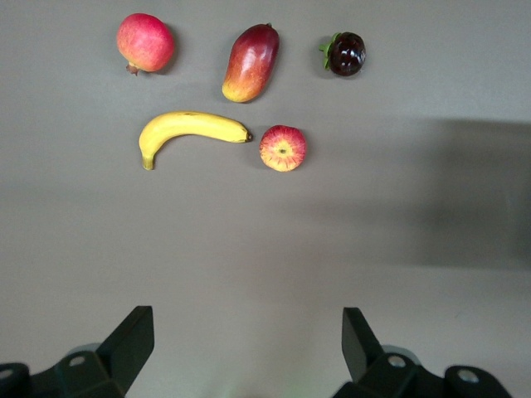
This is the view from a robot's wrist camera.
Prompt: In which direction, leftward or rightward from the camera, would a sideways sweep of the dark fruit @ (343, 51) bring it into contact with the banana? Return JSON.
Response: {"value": "leftward"}

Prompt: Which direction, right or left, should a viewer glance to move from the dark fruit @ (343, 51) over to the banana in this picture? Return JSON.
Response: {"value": "left"}

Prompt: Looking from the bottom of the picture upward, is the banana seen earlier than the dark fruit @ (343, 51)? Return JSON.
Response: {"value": "yes"}

